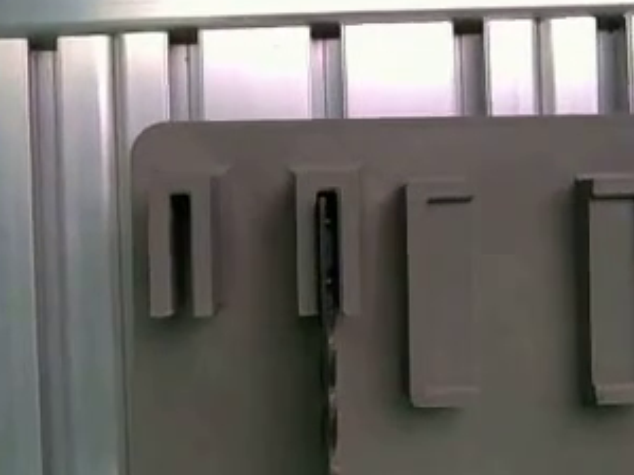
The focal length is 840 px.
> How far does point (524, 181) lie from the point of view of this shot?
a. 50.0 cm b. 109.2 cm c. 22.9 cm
c
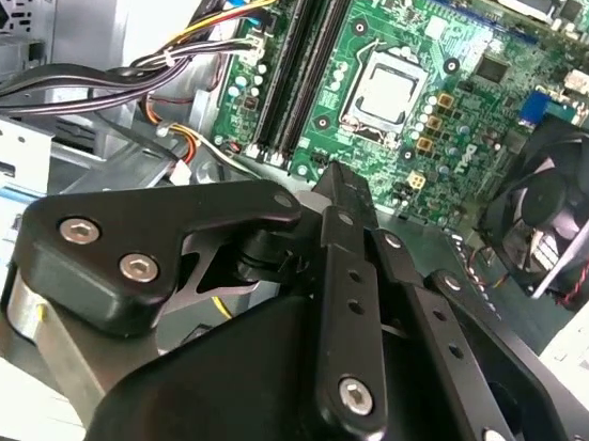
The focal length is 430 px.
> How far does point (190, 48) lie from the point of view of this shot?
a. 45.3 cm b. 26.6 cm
b
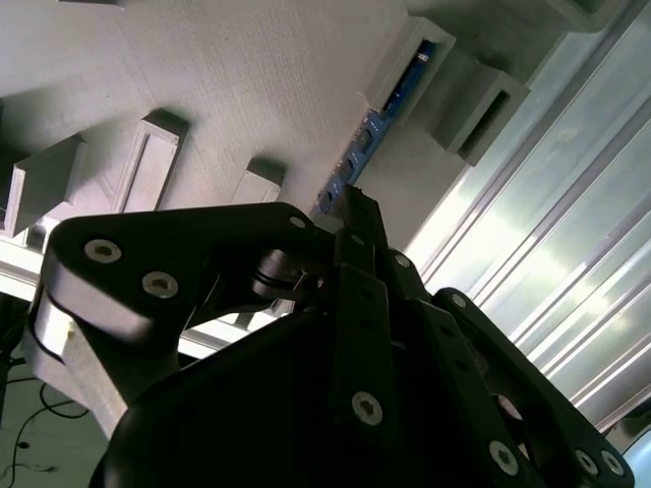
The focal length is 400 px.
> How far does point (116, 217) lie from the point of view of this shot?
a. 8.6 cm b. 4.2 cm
a
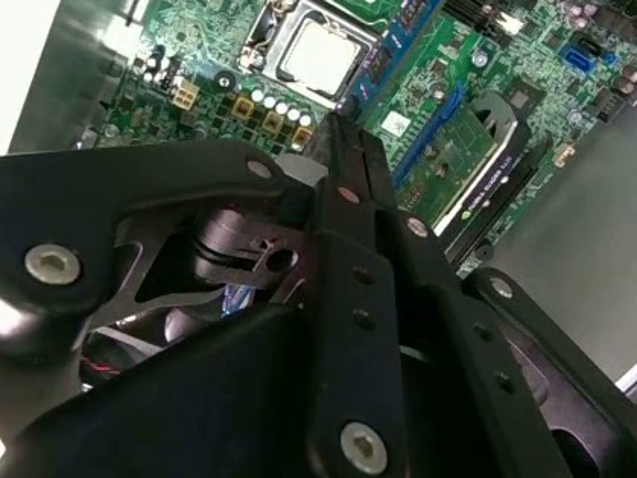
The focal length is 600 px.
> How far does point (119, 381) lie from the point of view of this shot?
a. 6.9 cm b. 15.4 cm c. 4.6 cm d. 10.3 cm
a
